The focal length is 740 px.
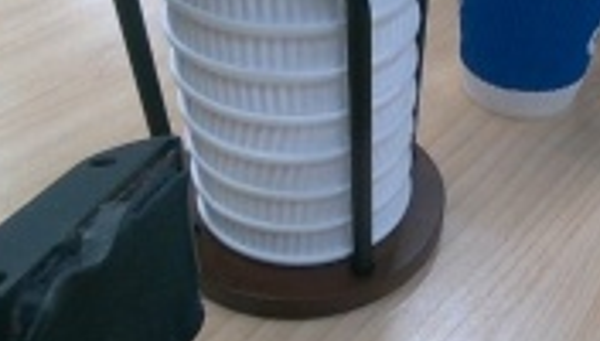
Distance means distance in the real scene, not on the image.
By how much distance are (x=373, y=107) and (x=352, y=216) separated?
1.47 inches

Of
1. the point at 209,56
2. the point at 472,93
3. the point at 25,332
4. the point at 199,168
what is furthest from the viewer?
the point at 472,93

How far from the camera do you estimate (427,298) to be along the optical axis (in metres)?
0.26

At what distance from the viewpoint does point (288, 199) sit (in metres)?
0.24

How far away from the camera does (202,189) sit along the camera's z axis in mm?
262

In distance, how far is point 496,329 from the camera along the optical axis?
24.7 centimetres

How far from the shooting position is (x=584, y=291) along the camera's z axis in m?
0.26

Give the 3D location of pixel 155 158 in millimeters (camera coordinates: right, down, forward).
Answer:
(-17, -1, 96)

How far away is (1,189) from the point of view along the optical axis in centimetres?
31.8

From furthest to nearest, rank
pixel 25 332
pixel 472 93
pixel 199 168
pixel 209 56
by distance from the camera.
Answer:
pixel 472 93 > pixel 199 168 > pixel 209 56 > pixel 25 332

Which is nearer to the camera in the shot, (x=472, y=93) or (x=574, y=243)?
(x=574, y=243)

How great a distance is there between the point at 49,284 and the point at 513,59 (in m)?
0.27

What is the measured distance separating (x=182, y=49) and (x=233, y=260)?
0.08 meters

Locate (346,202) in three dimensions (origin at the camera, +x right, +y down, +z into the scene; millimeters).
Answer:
(16, 11, 244)

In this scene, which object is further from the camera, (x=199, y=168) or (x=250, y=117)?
(x=199, y=168)

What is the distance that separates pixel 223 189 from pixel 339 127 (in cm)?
4.8

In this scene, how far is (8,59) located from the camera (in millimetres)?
391

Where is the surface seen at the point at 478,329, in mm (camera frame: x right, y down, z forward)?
(61, 55, 247)

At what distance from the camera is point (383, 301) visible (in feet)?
0.85

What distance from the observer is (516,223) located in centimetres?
28.6

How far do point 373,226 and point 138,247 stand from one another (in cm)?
17.7

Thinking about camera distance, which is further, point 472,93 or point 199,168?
point 472,93
